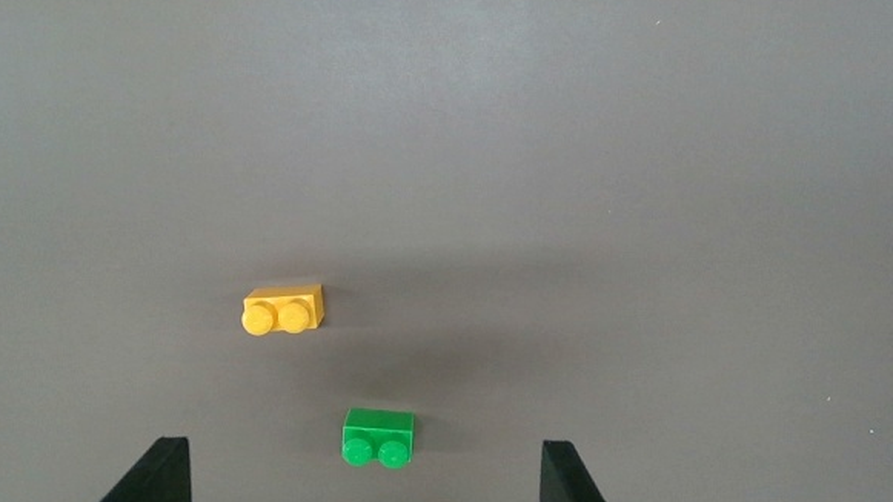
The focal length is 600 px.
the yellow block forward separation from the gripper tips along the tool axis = 35 centimeters.
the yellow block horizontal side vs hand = Left.
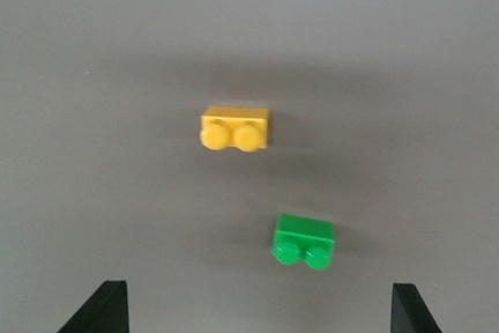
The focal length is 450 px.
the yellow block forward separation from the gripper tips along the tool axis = 28 centimeters.
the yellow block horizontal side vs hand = Left.
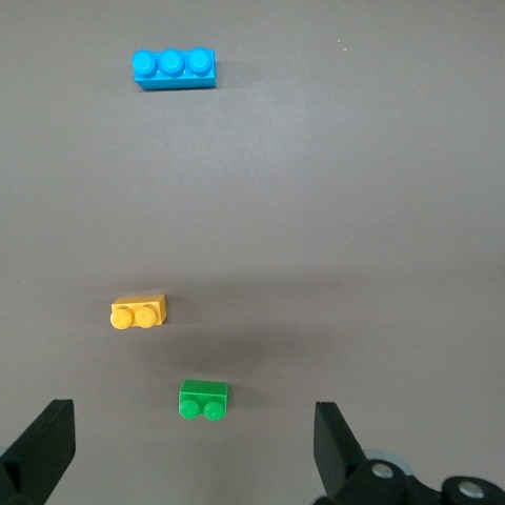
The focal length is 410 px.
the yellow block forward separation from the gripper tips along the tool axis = 35 centimeters.
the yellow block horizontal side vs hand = Left.
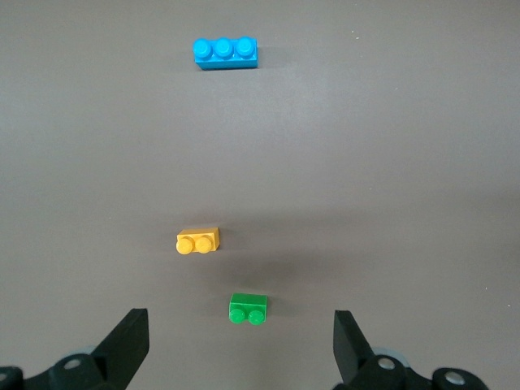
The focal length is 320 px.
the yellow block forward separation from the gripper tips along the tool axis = 35 centimeters.
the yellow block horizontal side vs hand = Left.
